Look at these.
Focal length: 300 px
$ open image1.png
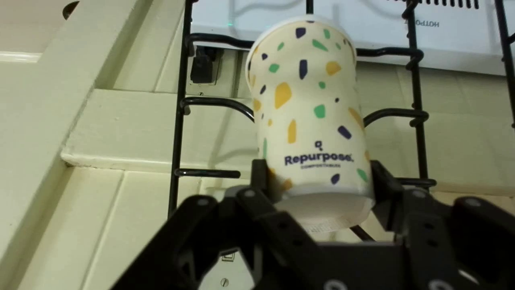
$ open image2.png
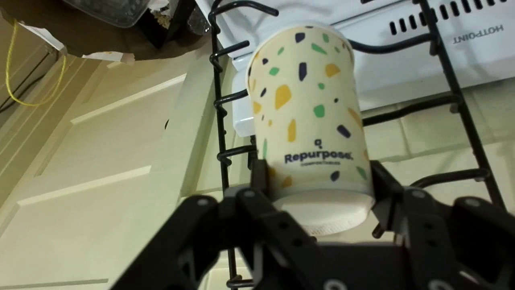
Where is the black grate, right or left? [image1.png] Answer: left
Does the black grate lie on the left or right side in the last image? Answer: right
